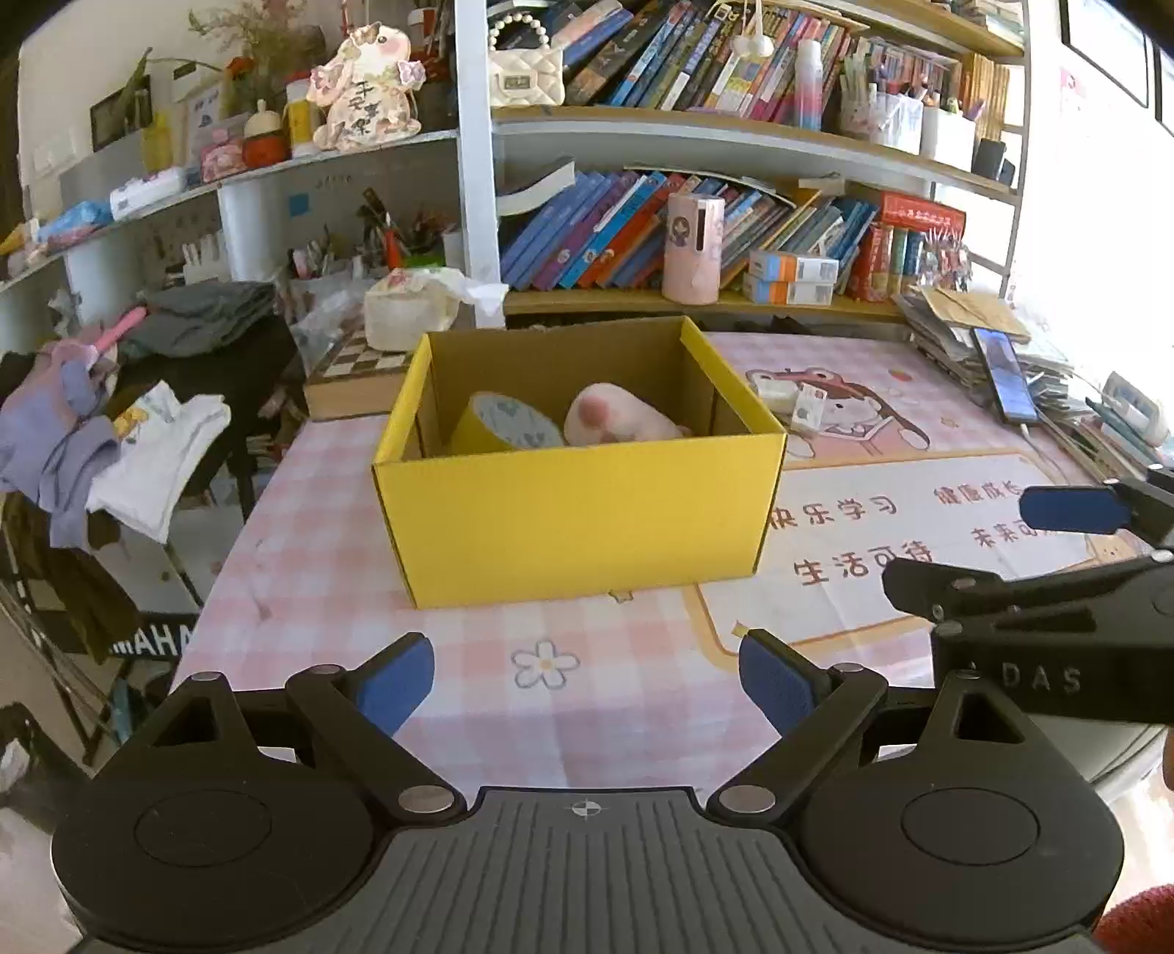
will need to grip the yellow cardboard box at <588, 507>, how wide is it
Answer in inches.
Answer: 9.4 in
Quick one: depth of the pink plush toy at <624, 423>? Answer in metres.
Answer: 0.423 m
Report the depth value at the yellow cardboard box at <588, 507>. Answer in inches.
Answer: 12.6 in
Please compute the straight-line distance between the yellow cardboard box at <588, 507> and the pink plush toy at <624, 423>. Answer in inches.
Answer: 4.9 in
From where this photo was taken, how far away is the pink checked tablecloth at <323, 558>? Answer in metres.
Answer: 0.393 m
